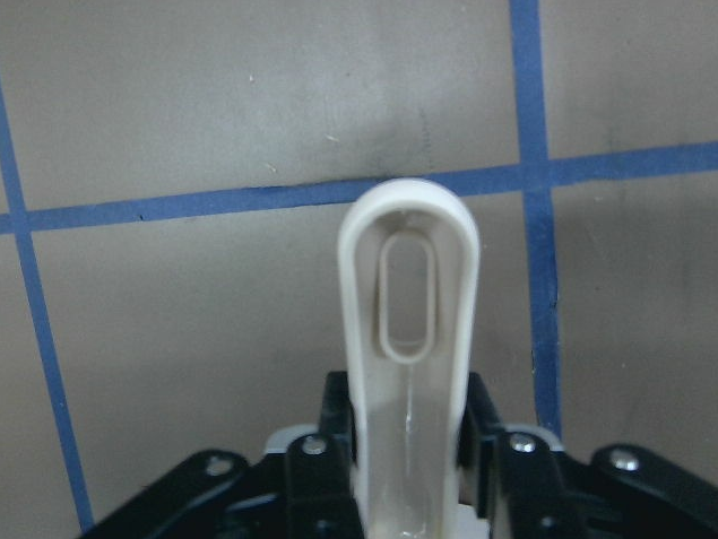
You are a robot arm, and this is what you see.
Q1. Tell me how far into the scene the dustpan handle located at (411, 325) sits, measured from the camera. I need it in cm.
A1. approx. 21.9 cm

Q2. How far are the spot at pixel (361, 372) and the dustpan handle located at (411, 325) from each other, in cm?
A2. approx. 8.3 cm

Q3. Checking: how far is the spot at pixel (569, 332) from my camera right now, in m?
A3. approx. 0.204 m

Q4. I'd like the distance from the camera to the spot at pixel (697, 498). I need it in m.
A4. approx. 0.089 m

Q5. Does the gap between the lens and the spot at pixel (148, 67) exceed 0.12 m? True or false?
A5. true

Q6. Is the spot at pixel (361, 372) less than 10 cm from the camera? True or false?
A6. false

